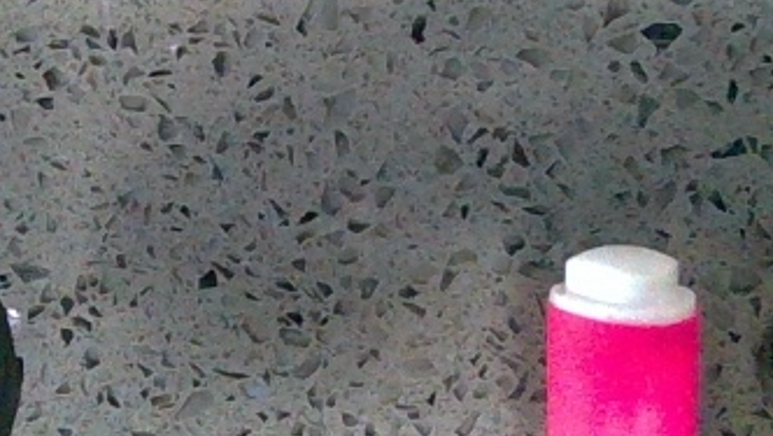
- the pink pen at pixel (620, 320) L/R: right
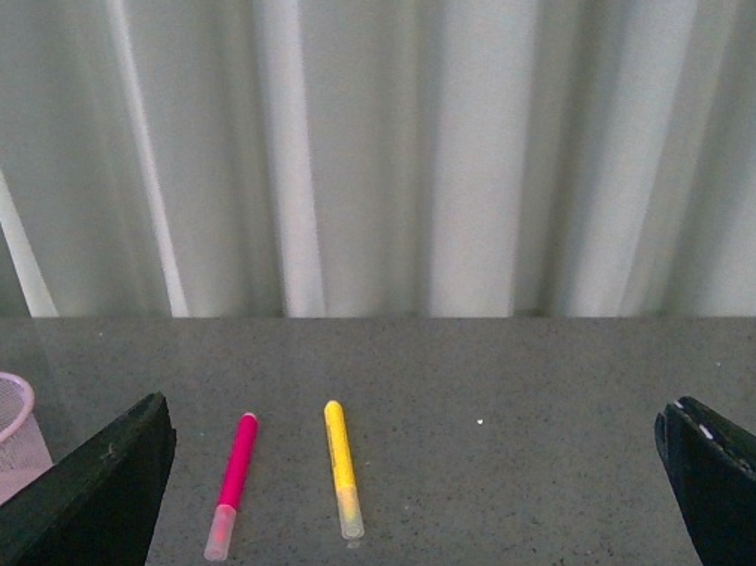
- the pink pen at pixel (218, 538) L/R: left
